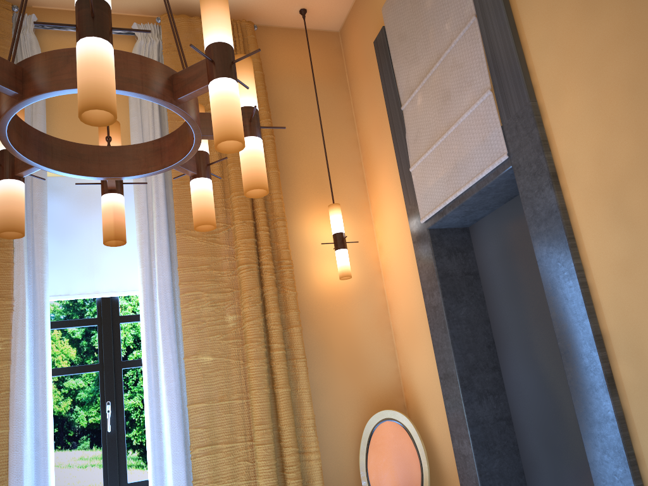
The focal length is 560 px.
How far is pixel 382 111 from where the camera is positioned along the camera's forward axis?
157 inches

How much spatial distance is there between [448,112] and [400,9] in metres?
0.95

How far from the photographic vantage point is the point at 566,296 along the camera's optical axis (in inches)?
92.0

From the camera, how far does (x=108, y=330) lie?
144 inches

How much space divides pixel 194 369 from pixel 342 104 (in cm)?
237

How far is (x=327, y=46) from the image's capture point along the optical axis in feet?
15.1

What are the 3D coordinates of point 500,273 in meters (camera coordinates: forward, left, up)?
(3.21, -1.01, -0.11)

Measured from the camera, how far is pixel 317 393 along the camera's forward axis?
3716mm

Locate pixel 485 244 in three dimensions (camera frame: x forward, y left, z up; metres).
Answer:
(3.34, -0.96, 0.06)

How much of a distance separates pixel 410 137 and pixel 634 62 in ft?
5.32

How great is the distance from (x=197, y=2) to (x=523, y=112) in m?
2.72

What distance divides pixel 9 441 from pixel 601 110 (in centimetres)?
326

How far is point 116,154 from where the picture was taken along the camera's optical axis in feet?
6.97

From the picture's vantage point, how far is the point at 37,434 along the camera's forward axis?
310 centimetres

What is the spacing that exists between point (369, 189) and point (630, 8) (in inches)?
95.0

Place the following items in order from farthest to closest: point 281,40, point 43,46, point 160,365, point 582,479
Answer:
point 281,40
point 43,46
point 160,365
point 582,479

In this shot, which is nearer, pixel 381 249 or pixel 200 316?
pixel 200 316

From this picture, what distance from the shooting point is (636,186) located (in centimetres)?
203

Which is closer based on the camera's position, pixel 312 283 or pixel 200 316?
pixel 200 316

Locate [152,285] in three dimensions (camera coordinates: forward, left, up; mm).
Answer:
(3523, 1079, -190)

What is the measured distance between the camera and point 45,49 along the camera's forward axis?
12.7ft

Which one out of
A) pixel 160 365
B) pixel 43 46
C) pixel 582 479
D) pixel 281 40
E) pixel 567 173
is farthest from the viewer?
pixel 281 40
